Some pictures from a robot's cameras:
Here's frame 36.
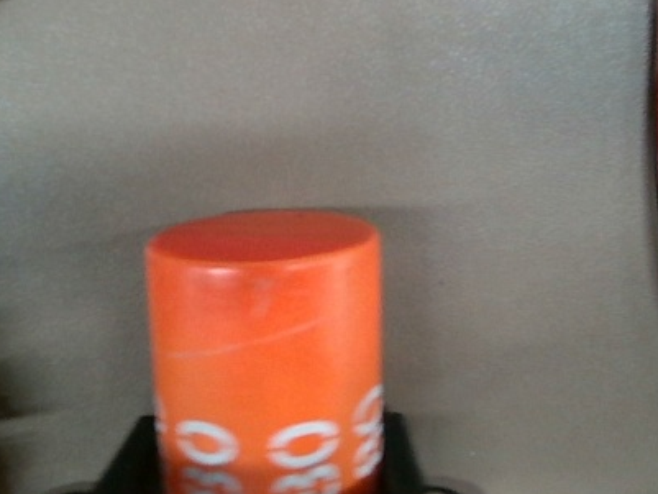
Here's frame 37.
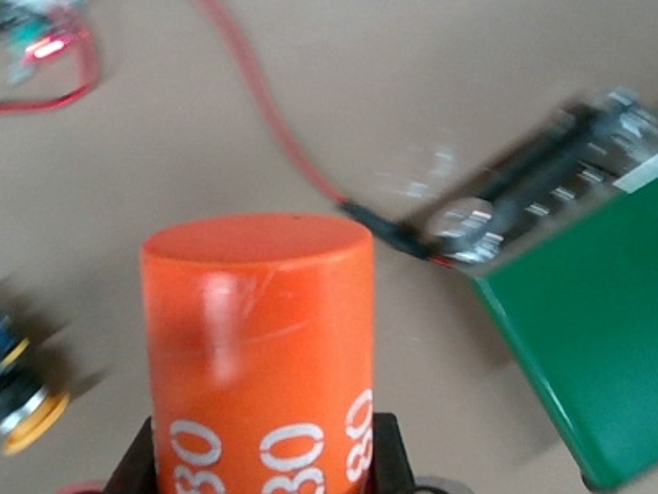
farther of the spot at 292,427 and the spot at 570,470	spot at 570,470
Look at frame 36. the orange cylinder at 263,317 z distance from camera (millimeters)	110
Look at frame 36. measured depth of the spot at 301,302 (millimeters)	111
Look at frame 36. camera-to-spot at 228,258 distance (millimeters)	111
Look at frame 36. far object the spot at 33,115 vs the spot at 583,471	spot at 583,471
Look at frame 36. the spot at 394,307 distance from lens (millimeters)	156
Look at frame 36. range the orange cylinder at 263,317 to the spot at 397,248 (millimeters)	52
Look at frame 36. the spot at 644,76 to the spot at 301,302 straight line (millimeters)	98
